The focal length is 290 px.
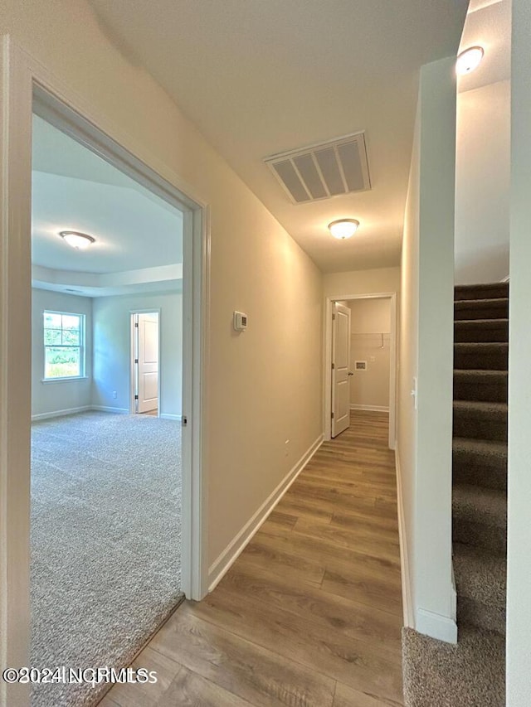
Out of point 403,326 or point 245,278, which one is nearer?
point 245,278

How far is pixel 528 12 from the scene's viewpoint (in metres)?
0.45

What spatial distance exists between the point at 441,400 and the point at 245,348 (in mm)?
1220

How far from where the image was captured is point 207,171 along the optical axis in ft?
5.24

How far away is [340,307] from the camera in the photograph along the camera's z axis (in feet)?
14.9

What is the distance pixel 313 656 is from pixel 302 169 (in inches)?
100

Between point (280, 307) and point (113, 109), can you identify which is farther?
point (280, 307)

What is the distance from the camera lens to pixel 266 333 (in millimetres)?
2361

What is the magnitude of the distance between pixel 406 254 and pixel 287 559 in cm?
228

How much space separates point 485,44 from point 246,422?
2.79 metres

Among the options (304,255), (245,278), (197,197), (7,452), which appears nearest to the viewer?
(7,452)

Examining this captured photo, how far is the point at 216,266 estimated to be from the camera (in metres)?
1.65

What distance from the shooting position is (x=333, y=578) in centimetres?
165

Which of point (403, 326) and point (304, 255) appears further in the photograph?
point (304, 255)

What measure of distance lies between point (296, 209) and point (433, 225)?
1.39m

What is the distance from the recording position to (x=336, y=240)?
301 centimetres

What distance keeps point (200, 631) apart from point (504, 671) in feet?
4.08

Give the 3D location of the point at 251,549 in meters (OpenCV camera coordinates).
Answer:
(-0.09, 1.31, 1.91)

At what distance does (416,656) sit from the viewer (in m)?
1.15

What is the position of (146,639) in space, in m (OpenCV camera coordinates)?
(-0.54, 1.29, 1.29)

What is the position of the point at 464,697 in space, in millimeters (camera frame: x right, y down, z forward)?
(695, 1205, 1002)

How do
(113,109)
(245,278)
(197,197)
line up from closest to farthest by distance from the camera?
(113,109) < (197,197) < (245,278)

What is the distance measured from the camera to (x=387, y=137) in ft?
5.17
